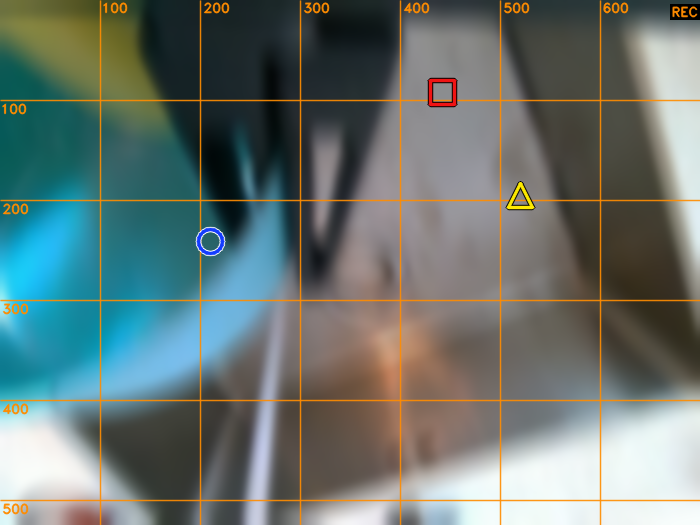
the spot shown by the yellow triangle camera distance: 20 inches
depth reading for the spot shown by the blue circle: 6 inches
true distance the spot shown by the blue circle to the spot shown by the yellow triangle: 17 inches
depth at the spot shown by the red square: 19 inches
